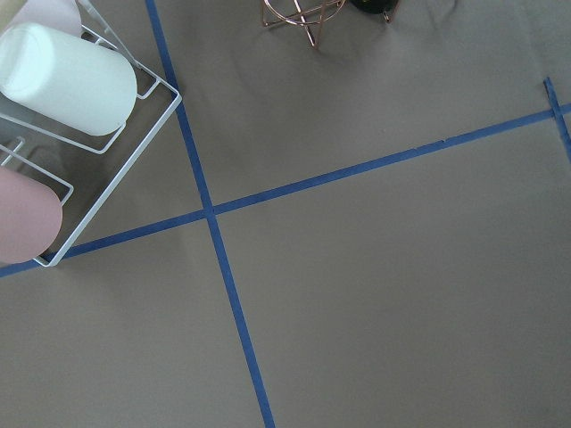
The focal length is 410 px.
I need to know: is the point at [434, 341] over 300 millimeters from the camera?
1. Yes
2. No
1.
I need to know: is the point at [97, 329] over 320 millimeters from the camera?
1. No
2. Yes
2.
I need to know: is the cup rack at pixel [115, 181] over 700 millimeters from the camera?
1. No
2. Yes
1.
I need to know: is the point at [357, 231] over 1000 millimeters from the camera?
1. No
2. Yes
1.
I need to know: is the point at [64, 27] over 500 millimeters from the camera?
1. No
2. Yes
1.
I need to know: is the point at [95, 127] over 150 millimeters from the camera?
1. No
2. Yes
2.
